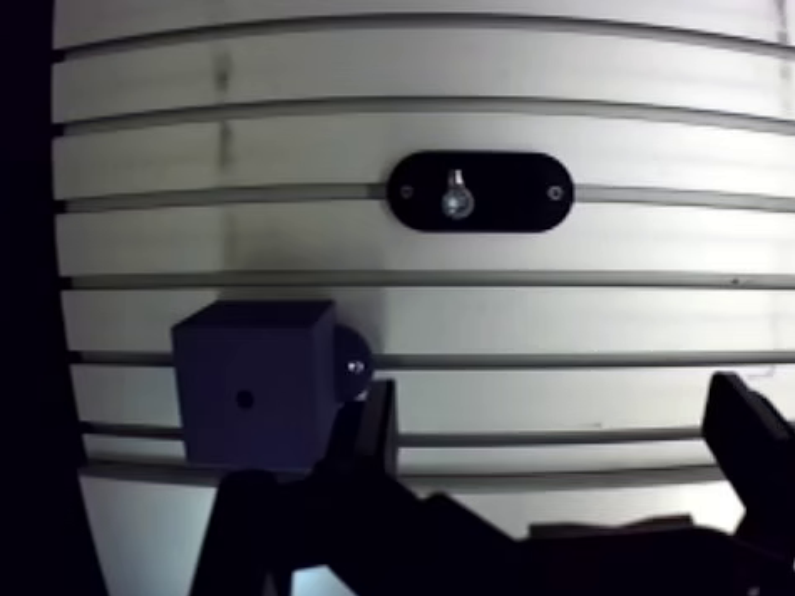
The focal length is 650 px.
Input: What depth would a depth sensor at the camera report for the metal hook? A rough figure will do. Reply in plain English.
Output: The photo places the metal hook at a depth of 312 millimetres.
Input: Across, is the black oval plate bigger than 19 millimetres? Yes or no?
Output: Yes.
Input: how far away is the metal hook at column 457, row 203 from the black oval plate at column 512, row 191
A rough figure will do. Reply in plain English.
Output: From the black oval plate at column 512, row 191 to the metal hook at column 457, row 203 it is 53 millimetres.
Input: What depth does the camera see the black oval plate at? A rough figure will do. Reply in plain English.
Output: The camera is separated from the black oval plate by 351 millimetres.
